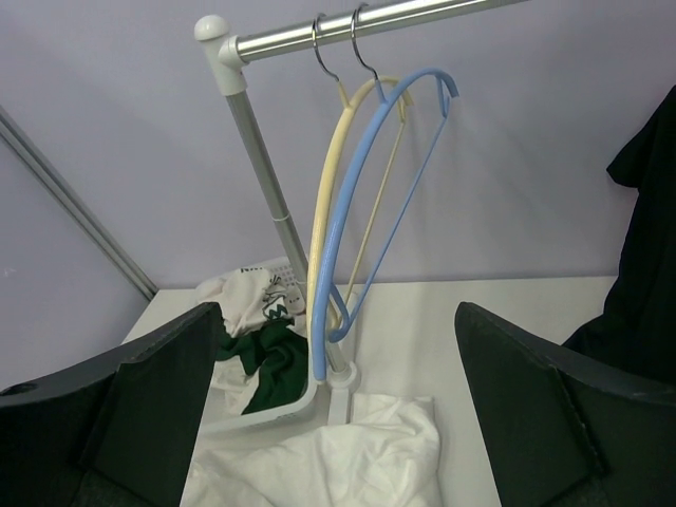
depth check: the spot at pixel (655, 29) beyond the spot at pixel (387, 127)?
No
Find the depth of the spot at pixel (297, 246). In meters, please. Reply in plain English.
Relative to the camera, the spot at pixel (297, 246) sits at a depth of 0.504 meters.
Tell me if the spot at pixel (222, 148) is nearer to the camera than 1 meter.
Yes
